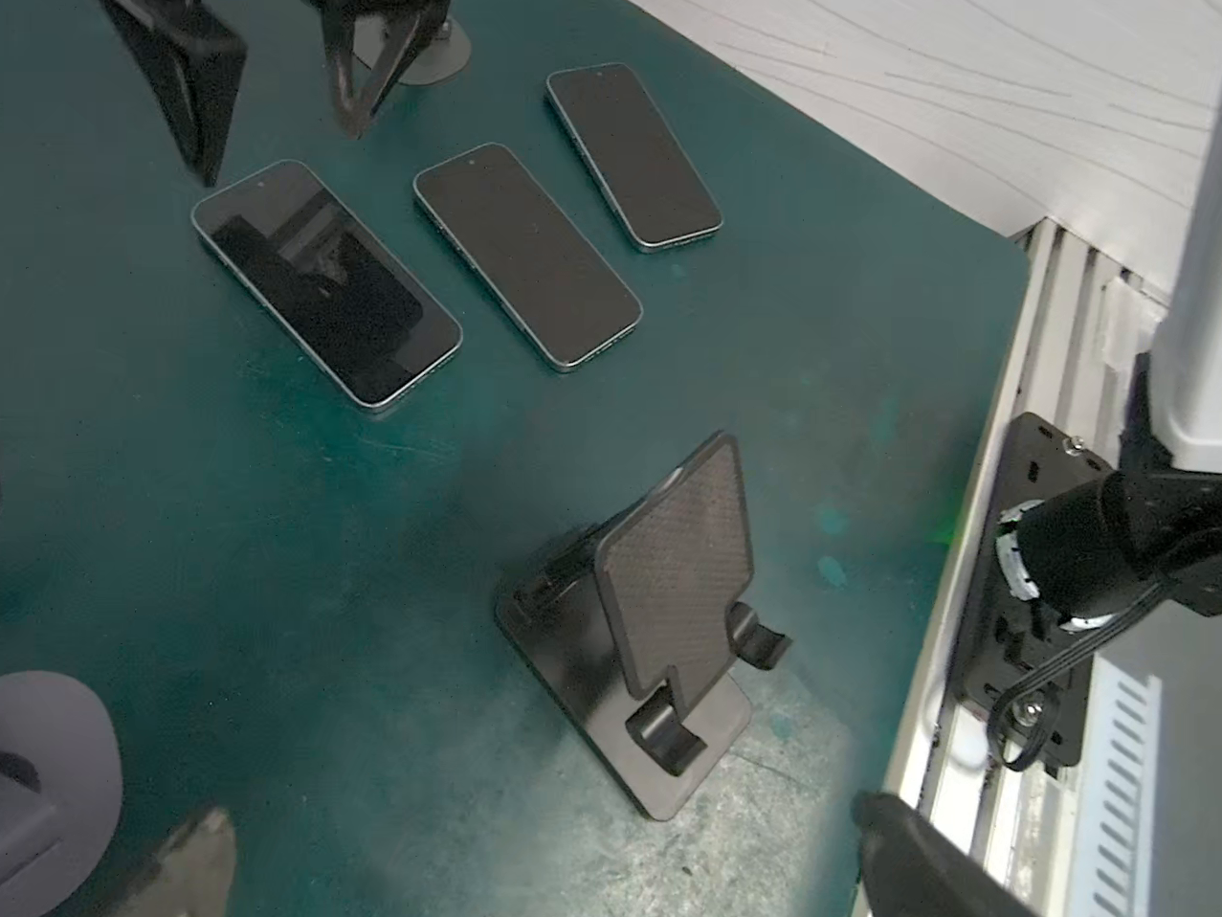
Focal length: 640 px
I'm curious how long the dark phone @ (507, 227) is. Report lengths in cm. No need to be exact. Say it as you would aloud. fifteen centimetres
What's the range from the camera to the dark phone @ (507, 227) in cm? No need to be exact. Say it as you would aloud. thirty-eight centimetres
